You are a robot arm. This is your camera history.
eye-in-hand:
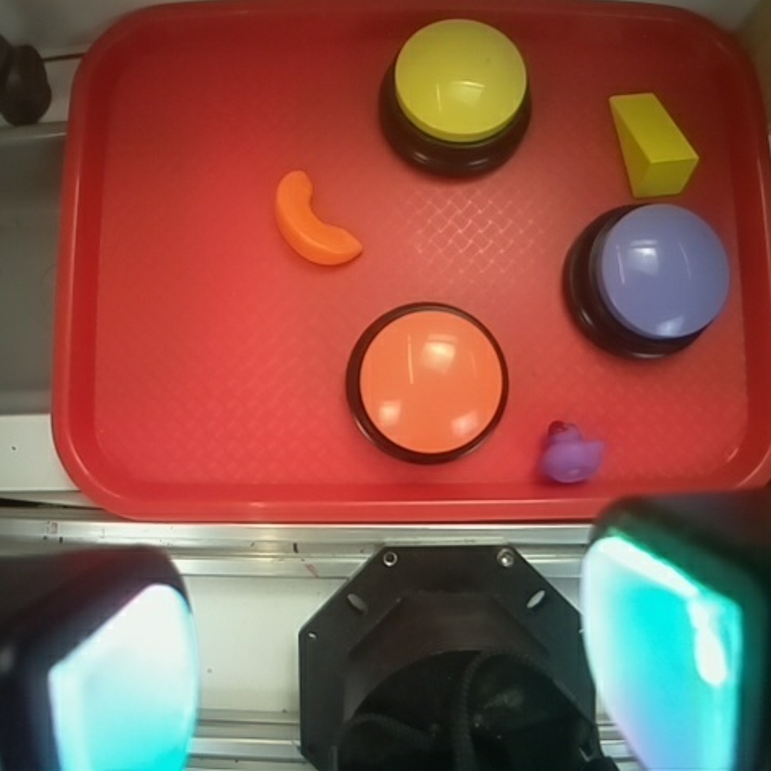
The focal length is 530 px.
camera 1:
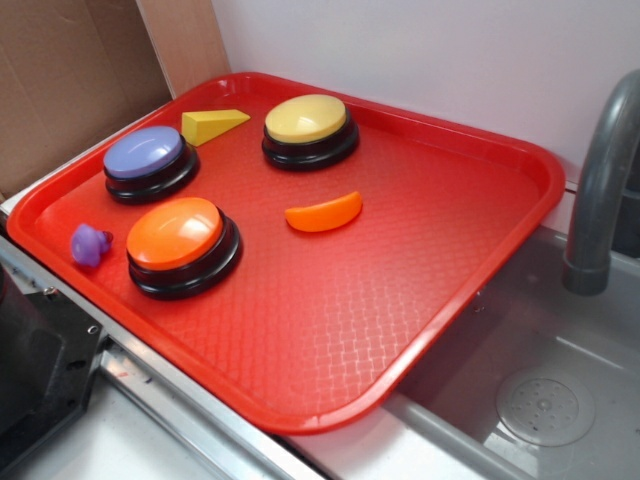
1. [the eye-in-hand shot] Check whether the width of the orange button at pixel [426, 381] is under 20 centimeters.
Yes.
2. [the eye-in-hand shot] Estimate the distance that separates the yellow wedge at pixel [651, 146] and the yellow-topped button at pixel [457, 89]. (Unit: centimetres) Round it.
12
